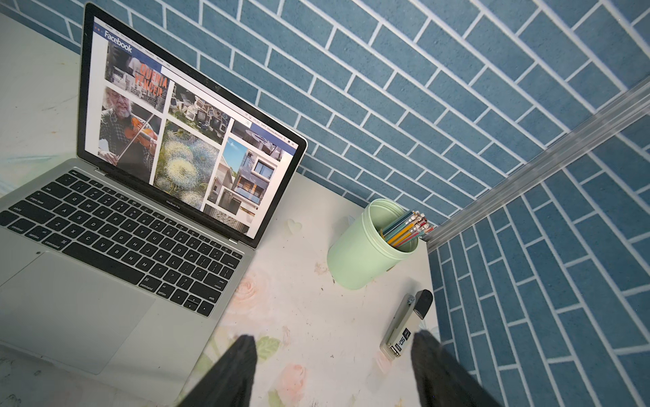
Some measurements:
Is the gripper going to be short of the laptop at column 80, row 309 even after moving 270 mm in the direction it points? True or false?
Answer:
False.
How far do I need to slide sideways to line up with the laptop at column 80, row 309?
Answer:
Should be 0.300 m left.
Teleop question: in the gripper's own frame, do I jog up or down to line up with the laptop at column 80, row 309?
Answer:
It's down.
